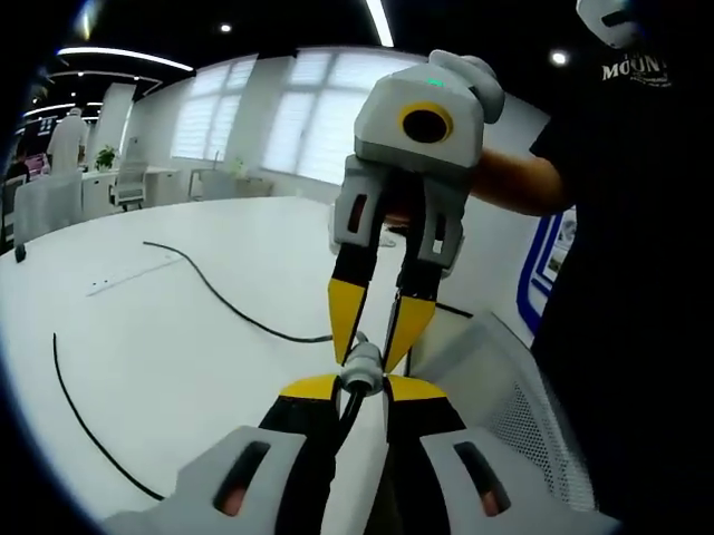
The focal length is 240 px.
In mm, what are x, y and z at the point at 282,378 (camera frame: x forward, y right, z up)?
(291, -108, -150)

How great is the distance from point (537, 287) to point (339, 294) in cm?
200.8

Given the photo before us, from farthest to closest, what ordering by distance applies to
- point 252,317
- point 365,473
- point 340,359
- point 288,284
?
1. point 288,284
2. point 252,317
3. point 365,473
4. point 340,359

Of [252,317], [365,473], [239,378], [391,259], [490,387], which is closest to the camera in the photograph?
[365,473]

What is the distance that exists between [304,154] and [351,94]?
0.925m

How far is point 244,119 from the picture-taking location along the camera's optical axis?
101.73 inches

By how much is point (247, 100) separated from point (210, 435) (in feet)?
12.601

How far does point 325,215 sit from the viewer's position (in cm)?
154.0

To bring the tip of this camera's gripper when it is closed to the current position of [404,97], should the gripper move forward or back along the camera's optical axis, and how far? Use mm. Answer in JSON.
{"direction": "back", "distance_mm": 22}

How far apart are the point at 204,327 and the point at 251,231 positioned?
1.961ft

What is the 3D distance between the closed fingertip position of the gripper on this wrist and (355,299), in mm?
47

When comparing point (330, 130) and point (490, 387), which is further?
point (330, 130)

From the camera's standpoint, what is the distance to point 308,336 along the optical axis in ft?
1.298

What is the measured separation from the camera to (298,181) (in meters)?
2.600

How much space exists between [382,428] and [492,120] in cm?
33.7

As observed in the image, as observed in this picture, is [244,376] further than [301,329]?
No

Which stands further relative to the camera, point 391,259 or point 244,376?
point 391,259

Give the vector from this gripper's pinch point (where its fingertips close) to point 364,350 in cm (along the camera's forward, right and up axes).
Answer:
(1.7, -0.1, 1.2)

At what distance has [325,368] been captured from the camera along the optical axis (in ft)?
1.102

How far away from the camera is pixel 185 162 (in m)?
3.070

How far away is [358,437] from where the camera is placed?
235mm

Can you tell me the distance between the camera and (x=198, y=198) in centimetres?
267.5

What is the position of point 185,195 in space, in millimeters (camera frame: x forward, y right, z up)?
(2758, -2682, 1148)

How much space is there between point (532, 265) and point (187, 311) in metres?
2.211

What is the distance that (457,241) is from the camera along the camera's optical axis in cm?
14.2

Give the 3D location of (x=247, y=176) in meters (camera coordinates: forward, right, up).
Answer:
(2.682, -1.497, 1.237)

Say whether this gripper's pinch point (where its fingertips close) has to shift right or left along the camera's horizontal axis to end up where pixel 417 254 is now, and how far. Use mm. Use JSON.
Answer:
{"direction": "right", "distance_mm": 31}
